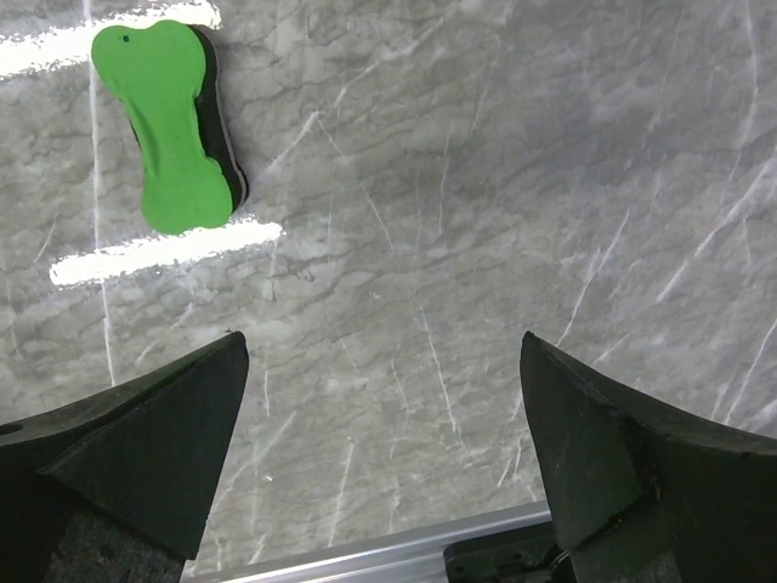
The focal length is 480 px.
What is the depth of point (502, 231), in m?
0.225
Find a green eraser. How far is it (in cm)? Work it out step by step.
Location: (160, 67)
Endpoints: (146, 29), (195, 225)
Span in pixels = sqrt((195 - 146)**2 + (225 - 29)**2) = 202 px
Physical span ~ 6.9 cm
Distance from the camera = focal length * physical span / span in pixels = 480 * 6.9 / 202 = 16.4 cm
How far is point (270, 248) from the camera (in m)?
0.216
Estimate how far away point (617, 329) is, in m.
0.259
